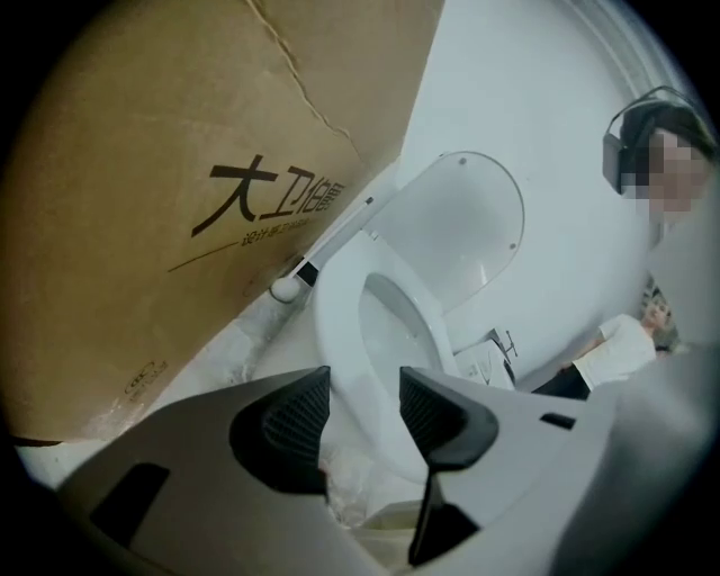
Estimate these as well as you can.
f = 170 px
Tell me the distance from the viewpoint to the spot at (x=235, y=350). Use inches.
15.4 inches
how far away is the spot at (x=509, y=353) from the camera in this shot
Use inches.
31.3 inches
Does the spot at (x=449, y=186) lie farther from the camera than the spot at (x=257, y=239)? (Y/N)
Y
